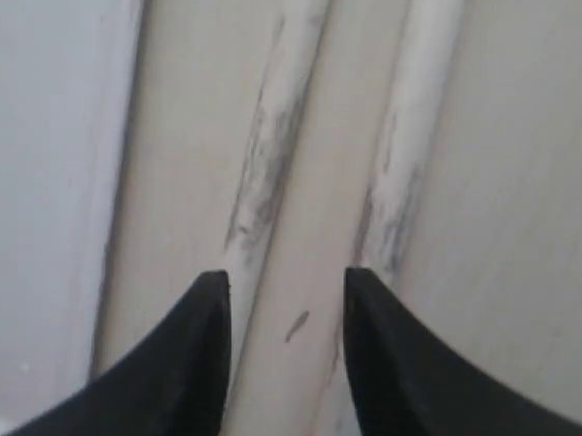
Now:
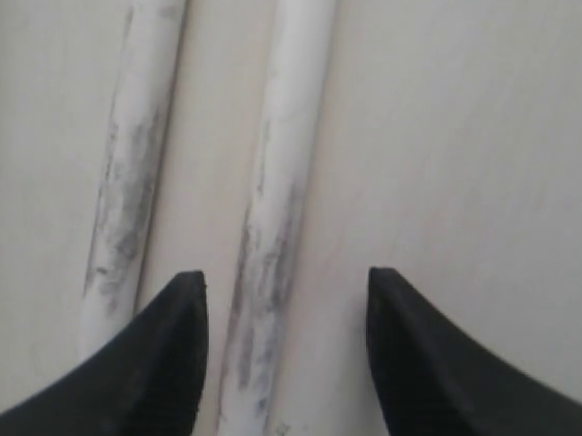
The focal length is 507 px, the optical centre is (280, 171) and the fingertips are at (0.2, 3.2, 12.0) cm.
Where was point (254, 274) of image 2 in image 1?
[375, 239]
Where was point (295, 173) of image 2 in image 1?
[417, 155]
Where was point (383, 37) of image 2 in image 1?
[502, 42]
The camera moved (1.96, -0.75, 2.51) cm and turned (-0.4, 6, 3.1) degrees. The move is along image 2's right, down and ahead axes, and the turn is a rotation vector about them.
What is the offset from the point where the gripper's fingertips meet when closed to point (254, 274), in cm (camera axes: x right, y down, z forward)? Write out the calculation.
In image 1: (375, 239)
Lens distortion: small
Corrected for the turn = (375, 239) rotated by (0.4, -6, -3.1) degrees = (324, 231)
Parallax in x = 324 - 254 = 70 px
Pixels from centre = 324 - 280 = 44 px
Depth = (focal length * move right - pixels from centre * move ahead) / parallax = (507 * 1.96 - 44 * 2.51) / 70 = (993.72 - 110.44) / 70 = 883.28 / 70 = 12.6 cm
Right of the camera = (x - centre x) * depth / focal length = (254 - 280) * 12.6 / 507 = -0.6 cm
Down from the camera = (y - centre y) * depth / focal length = (274 - 171) * 12.6 / 507 = 2.6 cm
From the fingertips = (right, down, depth) - fingertips = (-0.6, 2.6, 12.6) - (0.2, 3.2, 12.0) = (-0.8, -0.6, 0.6) cm
If I closed now, would that point be between the fingertips? maybe
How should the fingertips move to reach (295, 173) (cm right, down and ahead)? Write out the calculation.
In image 1: (417, 155)
Lens distortion: small
Corrected for the turn = (417, 155) rotated by (0.4, -6, -3.1) degrees = (360, 146)
Parallax in x = 360 - 295 = 65 px
Pixels from centre = 360 - 280 = 80 px
Depth = (focal length * move right - pixels from centre * move ahead) / parallax = (507 * 1.96 - 80 * 2.51) / 65 = (993.72 - 200.8) / 65 = 792.92 / 65 = 12.2 cm
Right of the camera = (x - centre x) * depth / focal length = (295 - 280) * 12.2 / 507 = 0.4 cm
Down from the camera = (y - centre y) * depth / focal length = (173 - 171) * 12.2 / 507 = 0.0 cm
From the fingertips = (right, down, depth) - fingertips = (0.4, 0.0, 12.2) - (0.2, 3.2, 12.0) = (0.2, -3.2, 0.2) cm
If I closed now, would that point be between the fingertips? no
